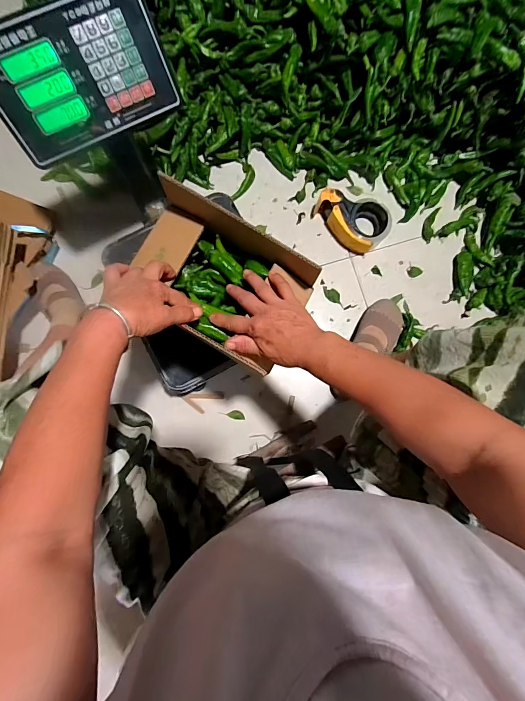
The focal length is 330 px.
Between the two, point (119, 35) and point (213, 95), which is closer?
point (119, 35)

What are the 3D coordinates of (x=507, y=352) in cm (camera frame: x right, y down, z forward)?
(25.5, 0.3, 34.6)

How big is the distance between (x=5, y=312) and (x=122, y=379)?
253 mm

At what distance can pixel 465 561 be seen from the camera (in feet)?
0.671

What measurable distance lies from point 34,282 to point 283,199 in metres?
0.583

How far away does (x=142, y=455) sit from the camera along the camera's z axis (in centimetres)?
40.2

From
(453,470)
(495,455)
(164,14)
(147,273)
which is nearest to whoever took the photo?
(495,455)

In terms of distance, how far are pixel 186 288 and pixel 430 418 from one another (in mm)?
367

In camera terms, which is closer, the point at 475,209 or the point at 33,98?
the point at 33,98

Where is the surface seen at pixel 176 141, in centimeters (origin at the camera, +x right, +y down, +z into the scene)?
(-19.0, -46.3, 73.8)

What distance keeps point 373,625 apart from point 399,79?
86.3 cm

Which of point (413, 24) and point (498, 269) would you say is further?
point (498, 269)

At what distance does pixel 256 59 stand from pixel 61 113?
0.442m

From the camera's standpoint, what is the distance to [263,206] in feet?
2.619

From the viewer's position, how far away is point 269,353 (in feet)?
1.376

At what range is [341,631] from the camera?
18.1 cm

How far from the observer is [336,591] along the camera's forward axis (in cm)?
19.8

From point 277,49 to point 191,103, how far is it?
207 millimetres

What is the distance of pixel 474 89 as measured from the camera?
26.53 inches

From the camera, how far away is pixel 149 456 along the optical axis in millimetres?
408

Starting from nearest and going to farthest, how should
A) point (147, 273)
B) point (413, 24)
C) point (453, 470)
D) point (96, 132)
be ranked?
point (453, 470), point (147, 273), point (96, 132), point (413, 24)

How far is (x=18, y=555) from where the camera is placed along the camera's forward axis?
0.211m

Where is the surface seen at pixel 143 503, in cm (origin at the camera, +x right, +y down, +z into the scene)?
(-13.4, 17.2, 37.3)
